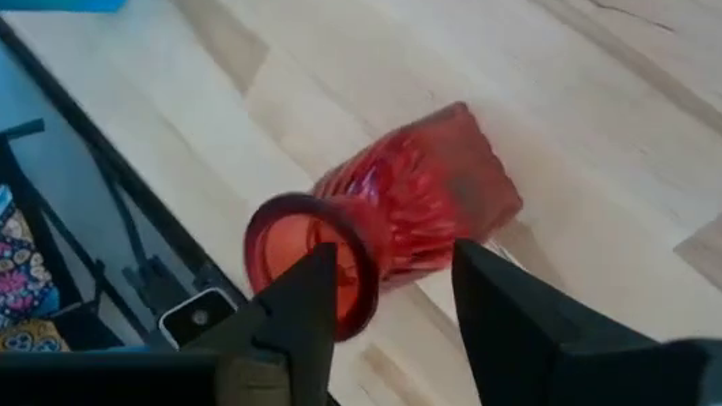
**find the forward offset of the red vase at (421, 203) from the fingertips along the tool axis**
19 millimeters

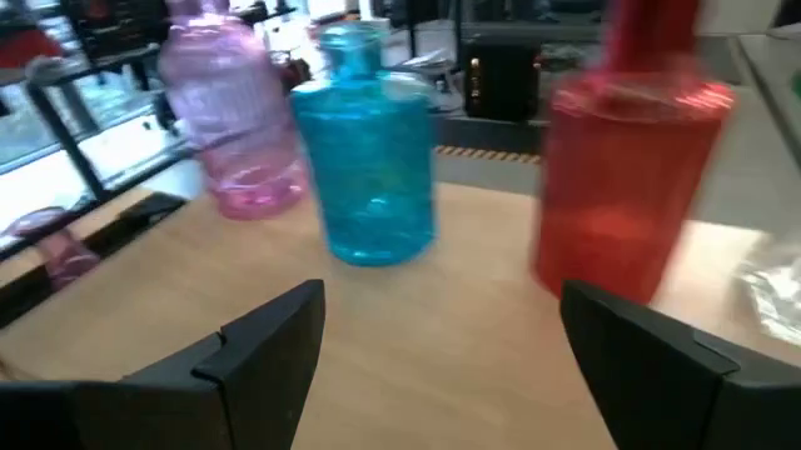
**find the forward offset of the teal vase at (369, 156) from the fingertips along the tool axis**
78 millimeters

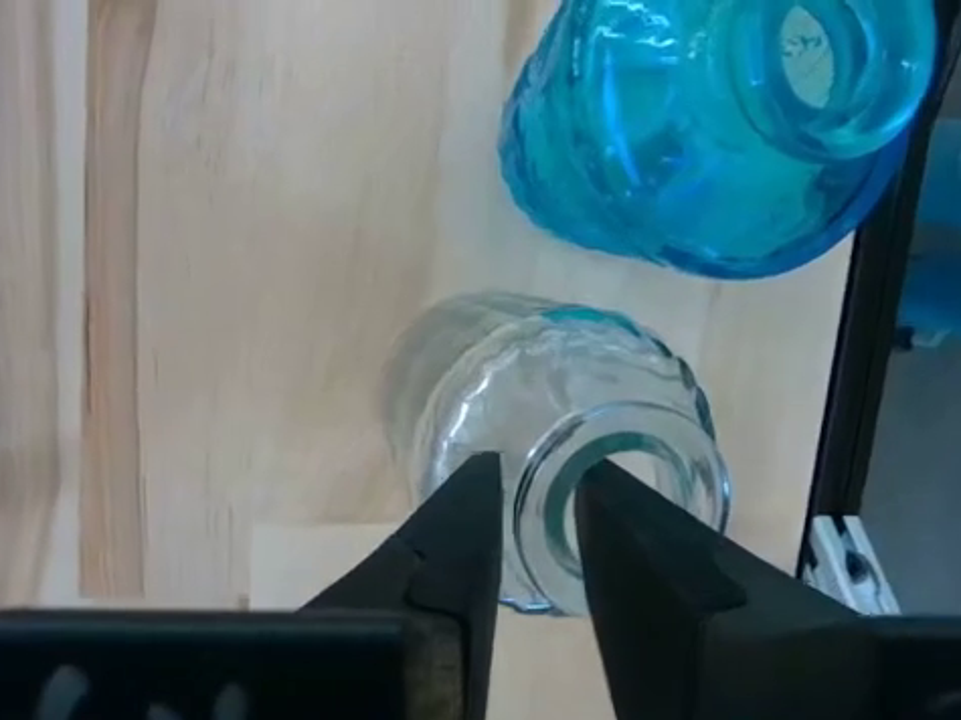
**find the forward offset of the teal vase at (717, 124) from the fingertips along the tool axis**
17 millimeters

